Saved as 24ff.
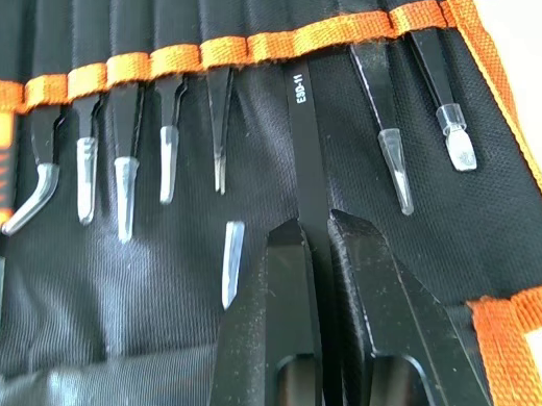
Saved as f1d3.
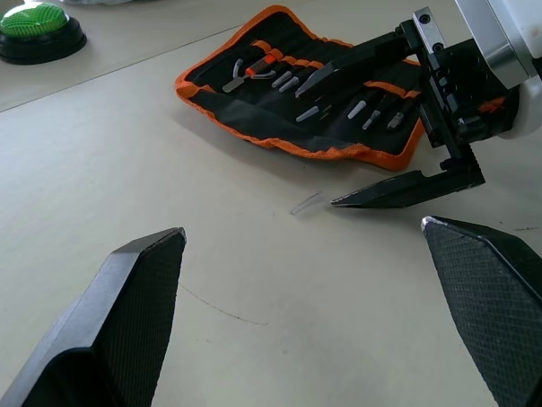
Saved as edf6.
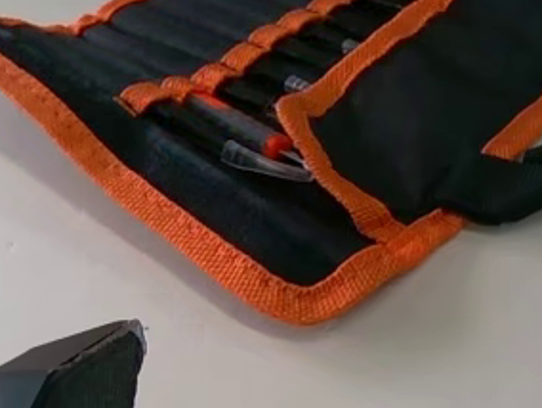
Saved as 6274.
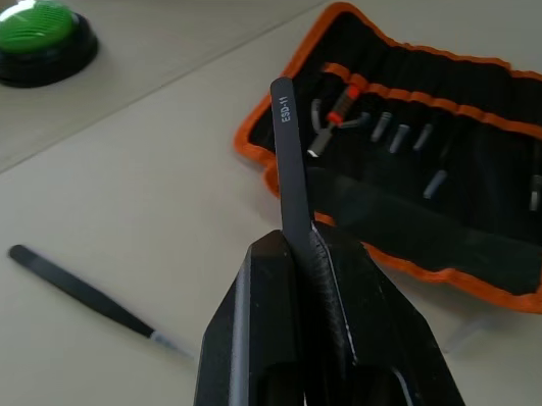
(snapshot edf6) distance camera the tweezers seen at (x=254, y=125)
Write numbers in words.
two hundred eighteen millimetres
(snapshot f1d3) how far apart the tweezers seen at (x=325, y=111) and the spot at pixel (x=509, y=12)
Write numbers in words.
one hundred forty-four millimetres
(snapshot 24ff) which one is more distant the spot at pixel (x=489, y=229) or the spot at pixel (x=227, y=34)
the spot at pixel (x=227, y=34)
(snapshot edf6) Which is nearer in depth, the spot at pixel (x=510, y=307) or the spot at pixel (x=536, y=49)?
the spot at pixel (x=510, y=307)
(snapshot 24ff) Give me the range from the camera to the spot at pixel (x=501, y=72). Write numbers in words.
one hundred eighteen millimetres
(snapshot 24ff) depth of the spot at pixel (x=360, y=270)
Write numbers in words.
sixty-nine millimetres
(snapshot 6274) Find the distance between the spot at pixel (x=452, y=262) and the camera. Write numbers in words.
one hundred eighty-eight millimetres
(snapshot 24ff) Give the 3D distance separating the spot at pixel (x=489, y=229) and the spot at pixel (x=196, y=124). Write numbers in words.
eighty-seven millimetres
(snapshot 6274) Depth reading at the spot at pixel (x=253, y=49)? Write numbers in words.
three hundred five millimetres
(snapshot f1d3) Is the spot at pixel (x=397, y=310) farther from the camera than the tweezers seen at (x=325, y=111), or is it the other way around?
the tweezers seen at (x=325, y=111)
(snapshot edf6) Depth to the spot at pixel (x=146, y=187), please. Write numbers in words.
one hundred ninety-six millimetres
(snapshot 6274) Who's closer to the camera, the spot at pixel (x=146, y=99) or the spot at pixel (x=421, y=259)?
the spot at pixel (x=421, y=259)
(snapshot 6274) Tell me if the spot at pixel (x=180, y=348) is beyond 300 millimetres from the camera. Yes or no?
no
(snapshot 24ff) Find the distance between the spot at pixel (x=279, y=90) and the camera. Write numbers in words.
one hundred twenty-four millimetres
